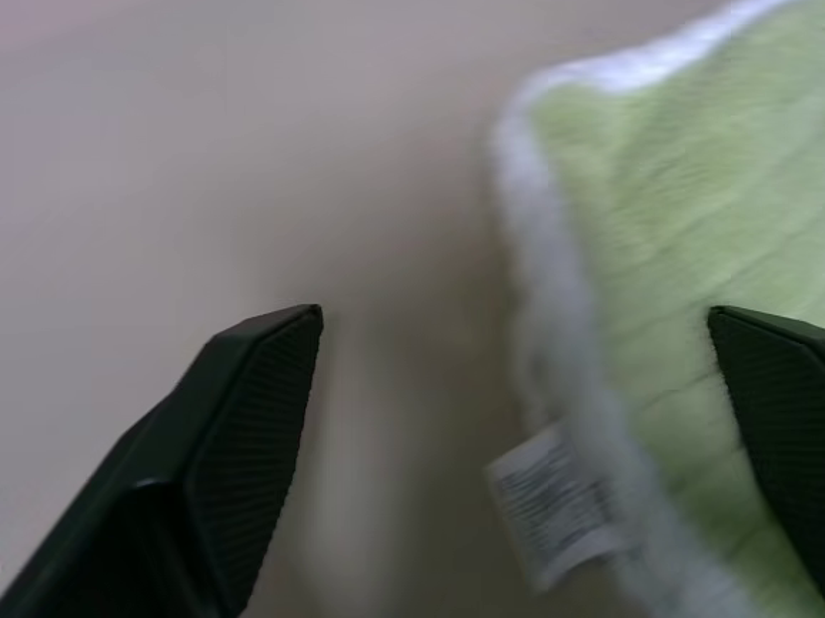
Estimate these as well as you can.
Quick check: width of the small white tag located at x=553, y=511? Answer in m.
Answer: The physical width of the small white tag located at x=553, y=511 comes out to 0.015 m.
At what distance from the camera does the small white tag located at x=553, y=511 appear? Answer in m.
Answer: The small white tag located at x=553, y=511 sits 0.089 m from the camera.
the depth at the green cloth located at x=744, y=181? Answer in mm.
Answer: The camera sees the green cloth located at x=744, y=181 at a depth of 104 mm.
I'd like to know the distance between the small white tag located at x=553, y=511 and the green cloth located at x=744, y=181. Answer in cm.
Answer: The Euclidean distance from the small white tag located at x=553, y=511 to the green cloth located at x=744, y=181 measures 6.9 cm.
